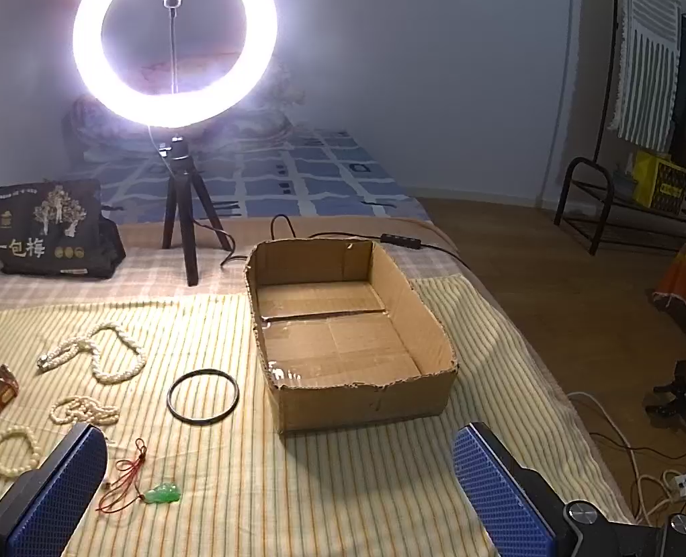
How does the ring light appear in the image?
The ring light is switched on and so bright that it looks washed out to white.
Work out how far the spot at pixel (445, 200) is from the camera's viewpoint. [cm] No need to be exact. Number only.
200
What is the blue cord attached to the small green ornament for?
The cord attached to the green ornament is red, not blue, and it looks like a string for hanging or wearing it.
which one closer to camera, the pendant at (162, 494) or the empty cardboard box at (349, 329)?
pendant
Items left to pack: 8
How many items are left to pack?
8 items
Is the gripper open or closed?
The gripper is open, with its two fingers spread wide apart.
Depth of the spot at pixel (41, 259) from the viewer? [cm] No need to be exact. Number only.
50
